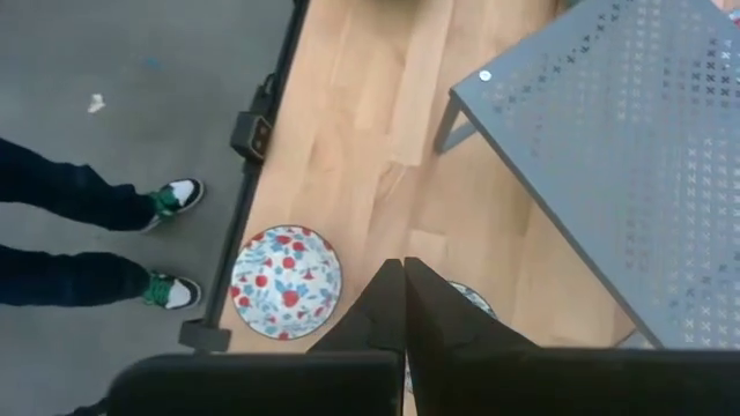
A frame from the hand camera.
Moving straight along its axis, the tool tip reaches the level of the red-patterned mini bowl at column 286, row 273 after 28.8 centimeters.
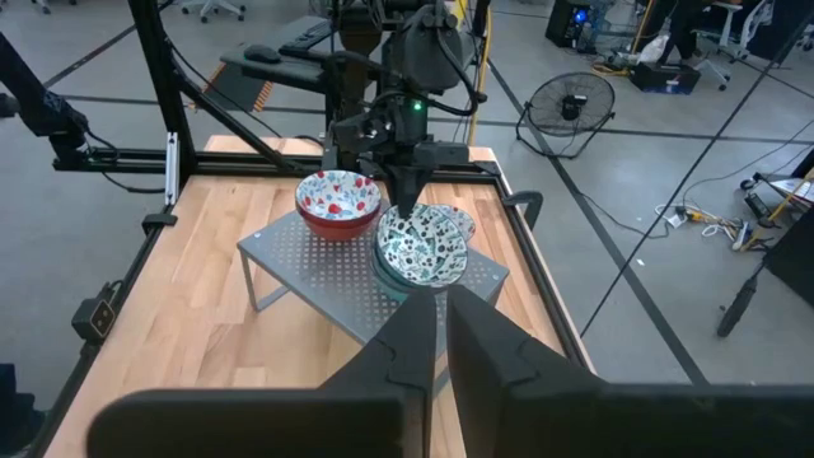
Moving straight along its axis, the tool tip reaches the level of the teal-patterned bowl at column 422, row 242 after 37.2 centimeters.
